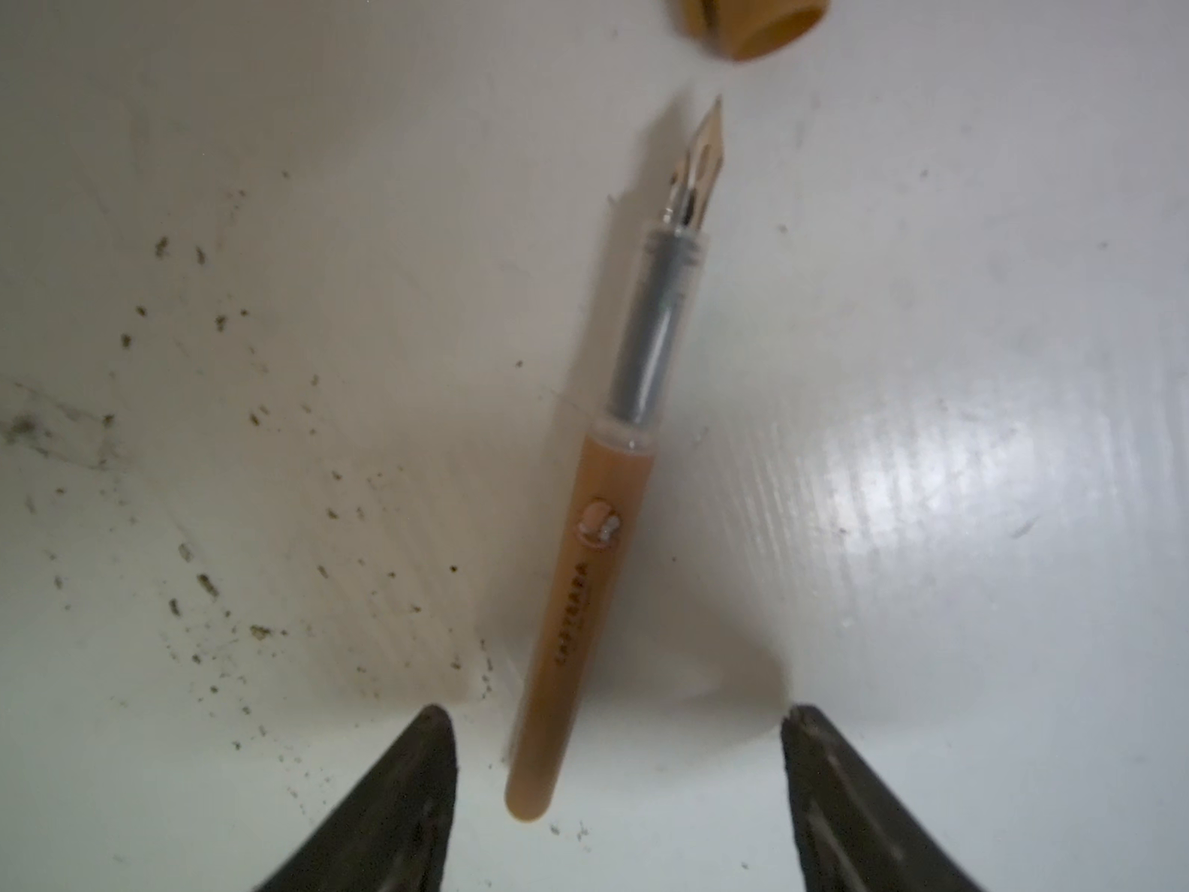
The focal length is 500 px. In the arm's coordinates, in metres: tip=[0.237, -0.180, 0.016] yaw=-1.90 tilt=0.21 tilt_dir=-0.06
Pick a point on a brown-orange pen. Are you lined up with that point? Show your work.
Brown-orange pen: pixel (588, 546)
Where the gripper would land: (621, 698)
Offset right in the image ≈ -0.005 m
Offset up in the image ≈ 0.036 m
Image right, in the arm's axes = (cos(yaw), sin(yaw)) = (cos(-1.90), sin(-1.90)) = (-0.323, -0.946)
Image up, in the arm's axes = (-sin(yaw), cos(yaw)) = (0.946, -0.323)
Move = offset right × image right + offset up × image up = -0.005 × (-0.323, -0.946) + 0.036 × (0.946, -0.323) = (0.036, -0.007) m
Goal = tip + move = (0.237, -0.180) + (0.036, -0.007) = (0.273, -0.187) m
Distance to move = √(0.036² + (-0.007)²) = 0.037 m
Lined up (within 0.02 m)? 0.037 ≥ 0.02, so no
